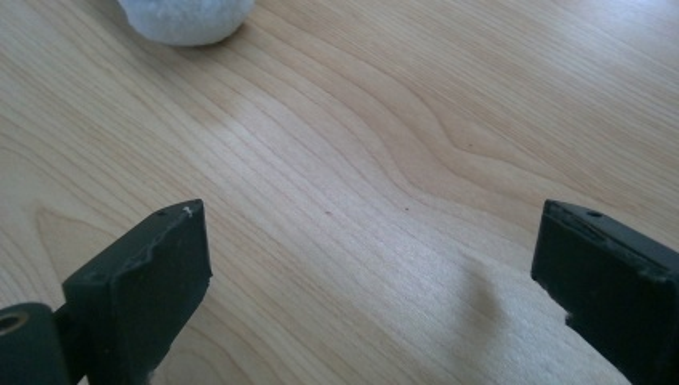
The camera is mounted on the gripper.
How far from the camera would you say the spot at [215, 302] is? Give it in millimeters.
=> 114 mm
Give me the direct distance from the spot at [335, 95] to the spot at [53, 339]. Give it in millimeters.
=> 124 mm
Depth comparison between the spot at [402, 230] and the spot at [335, 95]: which is farther?
=> the spot at [335, 95]
From the camera, how far is the spot at [53, 339]? Give it in millimeters.
=> 52 mm
Need to know how much deeper the spot at [279, 34] is than the spot at [580, 241]. Give it in millimeters.
=> 91 mm
Estimate depth: the spot at [252, 93]. Give it in millimeters.
=> 150 mm
Can you measure the spot at [580, 241] to the spot at [215, 302]? Give it in millimeters.
=> 104 mm
